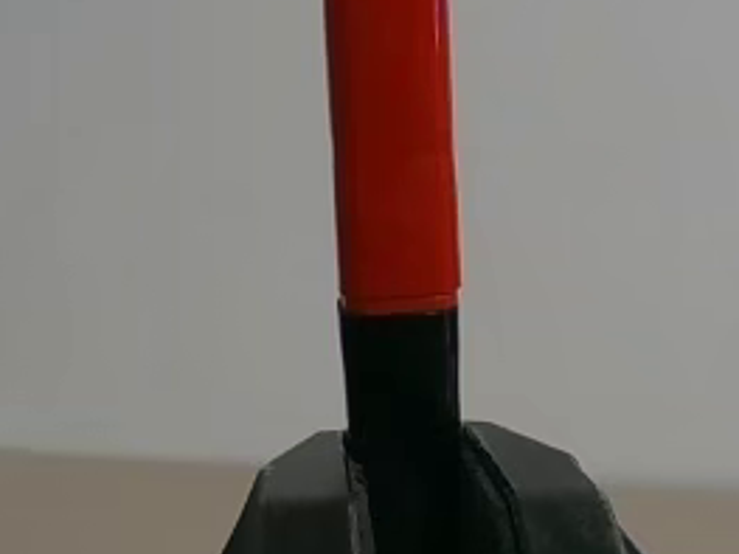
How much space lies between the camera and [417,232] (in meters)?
0.094

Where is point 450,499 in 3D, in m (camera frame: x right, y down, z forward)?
(0.007, 0.019, 0.092)

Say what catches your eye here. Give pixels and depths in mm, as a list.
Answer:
- red cap [391, 97]: 94 mm

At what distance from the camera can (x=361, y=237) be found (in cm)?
9.5

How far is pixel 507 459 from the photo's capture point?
0.088m

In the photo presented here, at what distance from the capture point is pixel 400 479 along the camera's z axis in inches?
3.65

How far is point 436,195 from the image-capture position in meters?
0.094

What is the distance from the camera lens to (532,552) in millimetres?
74

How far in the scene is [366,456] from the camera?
94 millimetres

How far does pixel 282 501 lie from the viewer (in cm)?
8.5
